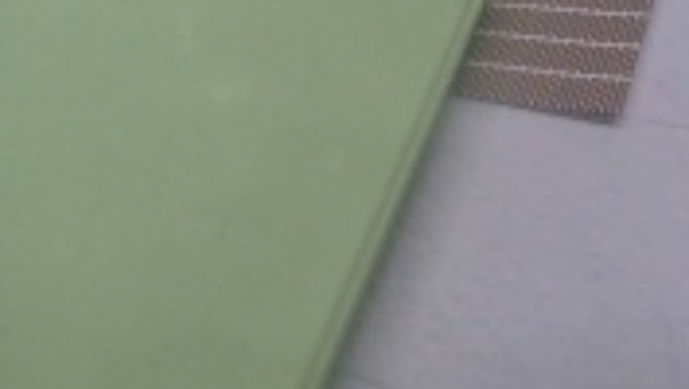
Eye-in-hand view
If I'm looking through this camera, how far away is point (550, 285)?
About 20.4 centimetres.
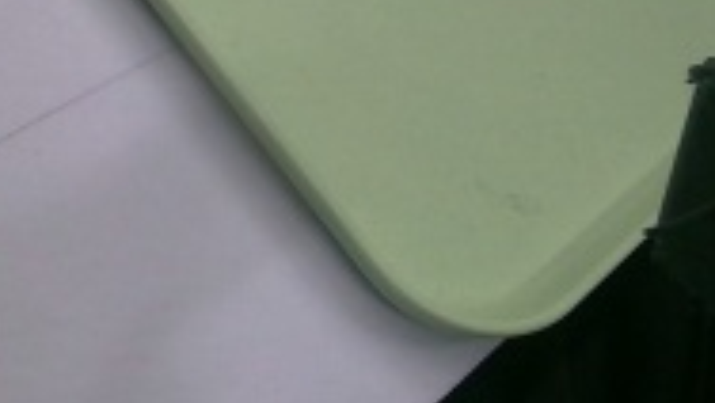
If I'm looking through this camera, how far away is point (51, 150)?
About 18.4 centimetres.
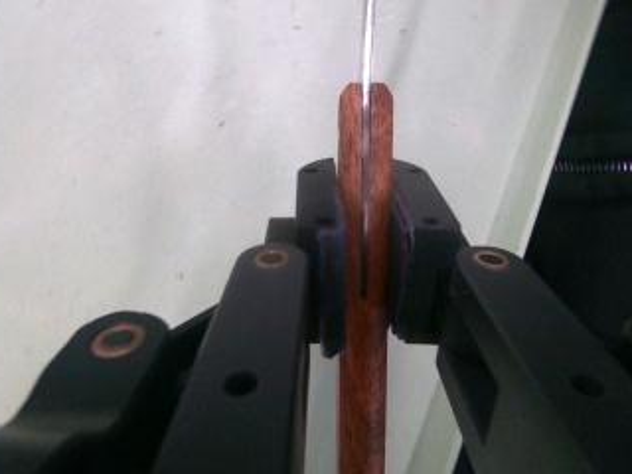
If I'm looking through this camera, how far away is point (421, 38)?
About 17.1 centimetres.
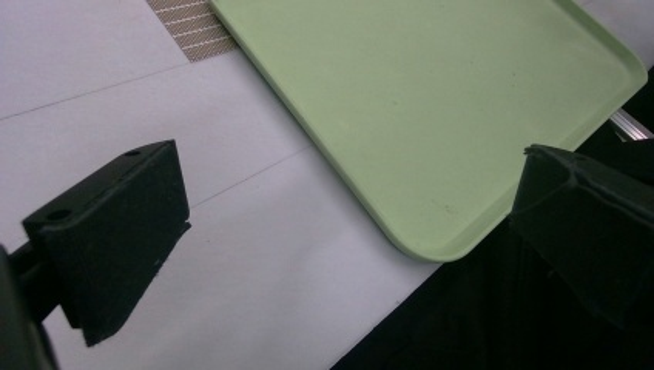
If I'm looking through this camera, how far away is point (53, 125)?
About 17.9 centimetres.
